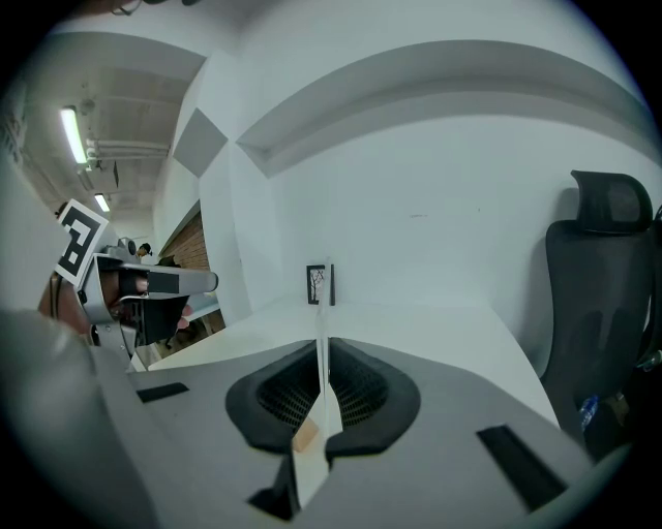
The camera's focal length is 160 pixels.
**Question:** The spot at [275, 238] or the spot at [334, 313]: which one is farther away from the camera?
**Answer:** the spot at [275, 238]

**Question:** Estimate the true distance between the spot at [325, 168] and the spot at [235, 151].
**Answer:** approx. 0.385 m

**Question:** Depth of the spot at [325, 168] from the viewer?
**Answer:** approx. 0.499 m

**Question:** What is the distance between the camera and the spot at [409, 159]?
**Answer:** approx. 0.369 m

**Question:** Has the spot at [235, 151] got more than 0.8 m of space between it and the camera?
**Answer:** no

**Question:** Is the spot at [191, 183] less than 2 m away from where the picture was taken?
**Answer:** yes

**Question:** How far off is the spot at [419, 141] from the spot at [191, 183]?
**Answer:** approx. 1.404 m

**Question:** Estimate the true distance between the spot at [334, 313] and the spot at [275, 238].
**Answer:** approx. 0.421 m

